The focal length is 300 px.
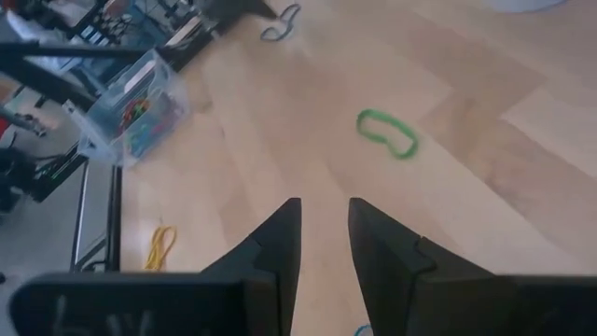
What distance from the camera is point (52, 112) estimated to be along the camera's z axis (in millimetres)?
4082

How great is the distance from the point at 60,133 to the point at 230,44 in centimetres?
404.5

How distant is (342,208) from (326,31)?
27.5 cm

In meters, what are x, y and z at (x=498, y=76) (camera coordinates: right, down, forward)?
(0.176, -0.079, 0.263)

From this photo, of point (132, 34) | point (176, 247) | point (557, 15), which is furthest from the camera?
point (132, 34)

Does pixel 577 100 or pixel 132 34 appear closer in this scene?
pixel 577 100

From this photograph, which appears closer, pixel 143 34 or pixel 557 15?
pixel 557 15

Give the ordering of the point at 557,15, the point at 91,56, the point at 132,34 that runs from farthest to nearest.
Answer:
1. the point at 132,34
2. the point at 91,56
3. the point at 557,15

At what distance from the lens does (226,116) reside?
46.7 cm

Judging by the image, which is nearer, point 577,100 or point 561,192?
point 561,192

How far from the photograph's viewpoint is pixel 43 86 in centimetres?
57.2

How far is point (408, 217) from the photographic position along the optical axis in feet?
0.812

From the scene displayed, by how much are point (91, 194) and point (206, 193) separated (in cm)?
265.3

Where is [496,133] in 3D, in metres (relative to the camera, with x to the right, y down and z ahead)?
(0.160, -0.026, 0.241)

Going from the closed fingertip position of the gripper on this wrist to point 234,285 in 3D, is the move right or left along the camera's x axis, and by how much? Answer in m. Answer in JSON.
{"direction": "left", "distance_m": 0.018}

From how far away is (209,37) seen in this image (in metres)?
0.633

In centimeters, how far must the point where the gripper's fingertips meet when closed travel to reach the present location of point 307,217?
19.4

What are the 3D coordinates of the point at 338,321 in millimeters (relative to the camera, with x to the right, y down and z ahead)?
(33, 122, 239)

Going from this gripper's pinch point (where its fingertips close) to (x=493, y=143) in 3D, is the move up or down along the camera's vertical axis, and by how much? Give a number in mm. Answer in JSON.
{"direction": "up", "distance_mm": 37}

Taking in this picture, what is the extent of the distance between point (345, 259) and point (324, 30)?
1.075ft

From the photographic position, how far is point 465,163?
24.3 cm

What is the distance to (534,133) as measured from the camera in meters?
0.227

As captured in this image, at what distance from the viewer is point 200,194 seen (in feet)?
1.346

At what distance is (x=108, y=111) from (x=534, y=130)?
27.29 inches

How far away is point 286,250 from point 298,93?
0.350 meters

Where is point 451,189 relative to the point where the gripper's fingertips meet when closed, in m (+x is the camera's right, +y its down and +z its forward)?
(0.112, -0.001, 0.131)

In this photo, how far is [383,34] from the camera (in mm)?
366
